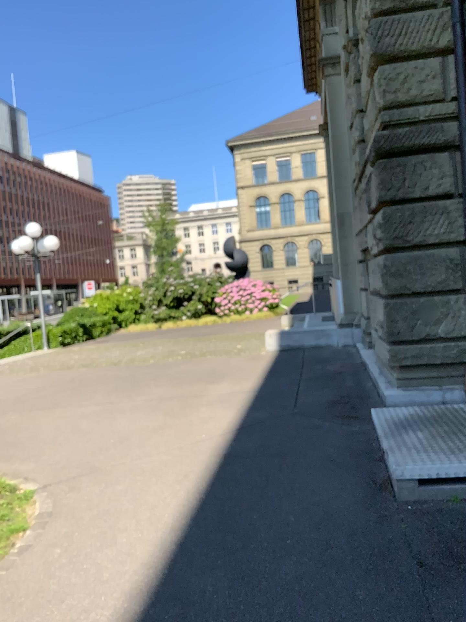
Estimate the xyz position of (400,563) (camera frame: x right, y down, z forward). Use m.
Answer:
(0.88, 1.35, 2.73)

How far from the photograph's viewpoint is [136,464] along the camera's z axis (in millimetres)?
4516

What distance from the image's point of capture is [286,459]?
14.2ft

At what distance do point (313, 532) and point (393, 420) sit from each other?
1461 millimetres

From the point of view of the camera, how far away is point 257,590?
104 inches

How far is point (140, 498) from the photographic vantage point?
3.87 metres

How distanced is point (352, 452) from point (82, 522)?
216 centimetres

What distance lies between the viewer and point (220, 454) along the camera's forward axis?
4605 mm

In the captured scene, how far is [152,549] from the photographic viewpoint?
313 cm

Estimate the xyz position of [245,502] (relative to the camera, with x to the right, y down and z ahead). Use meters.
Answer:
(0.09, 1.37, 3.62)

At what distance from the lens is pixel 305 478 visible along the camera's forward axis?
391 cm

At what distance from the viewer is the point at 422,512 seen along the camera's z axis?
3.25 metres

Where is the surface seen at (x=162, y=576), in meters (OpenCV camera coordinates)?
(-0.38, 1.48, 2.86)

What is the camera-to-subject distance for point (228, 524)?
11.0 ft
